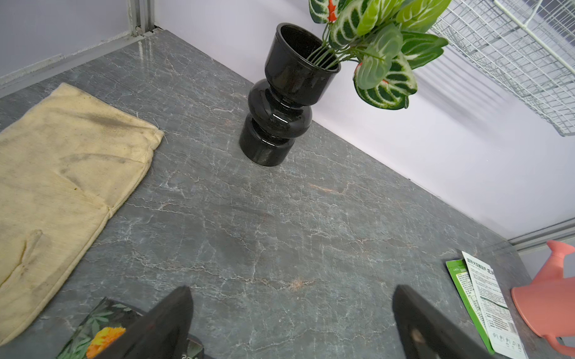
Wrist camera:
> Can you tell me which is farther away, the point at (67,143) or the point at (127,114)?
Of the pair the point at (67,143) and the point at (127,114), the one farther out is the point at (127,114).
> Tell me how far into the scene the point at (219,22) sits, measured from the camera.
From the lens, the point at (219,22) is about 45.8 cm away.
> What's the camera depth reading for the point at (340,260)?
The estimated depth of the point at (340,260) from the camera is 33.3 cm.
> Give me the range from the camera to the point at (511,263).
The distance from the camera to the point at (511,263) is 57.8 cm.
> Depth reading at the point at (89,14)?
The camera sees the point at (89,14) at a depth of 36.4 cm.
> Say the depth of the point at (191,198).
From the viewpoint of this photo, the point at (191,198) is 28.4 cm away.
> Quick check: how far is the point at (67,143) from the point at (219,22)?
Straight-line distance, the point at (67,143) to the point at (219,22): 37.0 cm.
